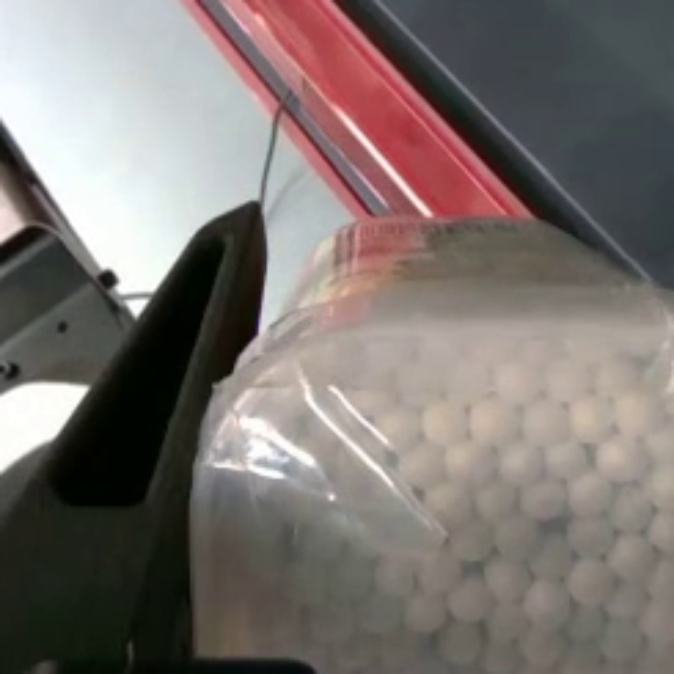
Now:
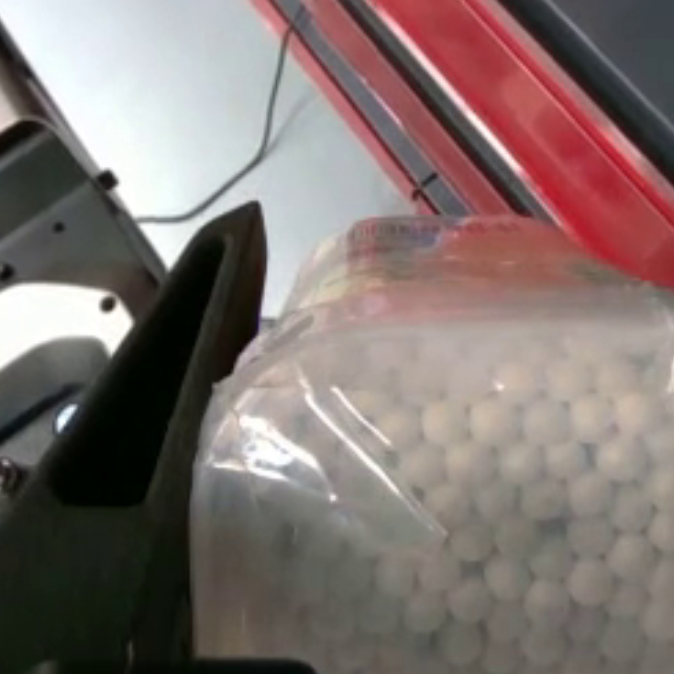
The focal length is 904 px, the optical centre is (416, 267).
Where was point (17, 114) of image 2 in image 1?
[23, 220]
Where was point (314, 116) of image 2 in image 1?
[307, 192]
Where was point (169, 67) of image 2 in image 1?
[164, 146]
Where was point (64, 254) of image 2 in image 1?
[68, 353]
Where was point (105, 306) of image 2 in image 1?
hidden
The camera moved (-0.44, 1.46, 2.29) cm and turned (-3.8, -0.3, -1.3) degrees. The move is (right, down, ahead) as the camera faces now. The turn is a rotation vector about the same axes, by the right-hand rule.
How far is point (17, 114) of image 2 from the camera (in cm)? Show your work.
Same point in image 1: (23, 220)
Lens distortion: small
Without the rotation = (23, 220) rotated by (3.8, 0.3, 1.3) degrees = (28, 151)
Parallax in y = 151 - 114 = 37 px
Pixels from centre = 151 - 267 = -116 px
Depth = (focal length * move down - pixels from centre * move ahead) / parallax = (904 * 1.46 - (-116) * 2.29) / 37 = (1319.84 - (-265.64)) / 37 = 1585.48 / 37 = 42.9 cm
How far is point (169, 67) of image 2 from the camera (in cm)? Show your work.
Same point in image 1: (164, 146)
Lens distortion: small
Without the rotation = (164, 146) rotated by (3.8, 0.3, 1.3) degrees = (170, 79)
Parallax in y = 79 - 67 = 12 px
Pixels from centre = 79 - 267 = -188 px
Depth = (focal length * move down - pixels from centre * move ahead) / parallax = (904 * 1.46 - (-188) * 2.29) / 12 = (1319.84 - (-430.52)) / 12 = 1750.36 / 12 = 145.9 cm
